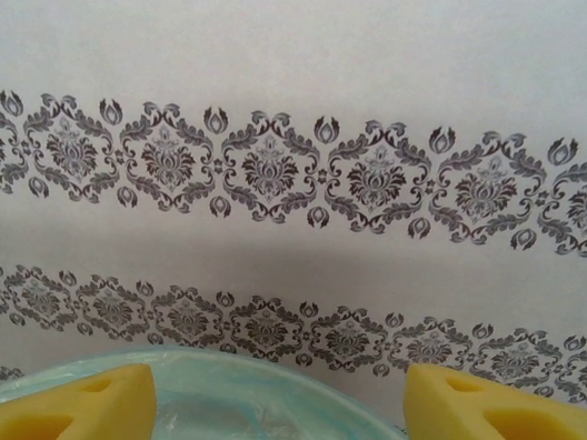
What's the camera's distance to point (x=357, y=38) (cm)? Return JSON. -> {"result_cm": 20.4}
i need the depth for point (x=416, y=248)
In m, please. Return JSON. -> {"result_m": 0.266}
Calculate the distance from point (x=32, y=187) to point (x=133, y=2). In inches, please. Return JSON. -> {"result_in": 5.5}
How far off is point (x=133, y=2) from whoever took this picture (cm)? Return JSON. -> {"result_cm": 20.5}
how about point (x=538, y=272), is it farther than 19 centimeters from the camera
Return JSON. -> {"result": true}
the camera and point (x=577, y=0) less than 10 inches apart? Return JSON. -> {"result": true}
